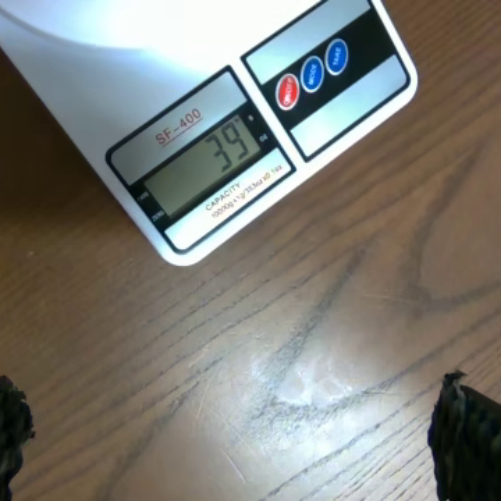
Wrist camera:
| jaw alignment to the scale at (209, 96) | 0.4 in to the left and 1.8 in up |
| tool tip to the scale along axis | 5.3 in |
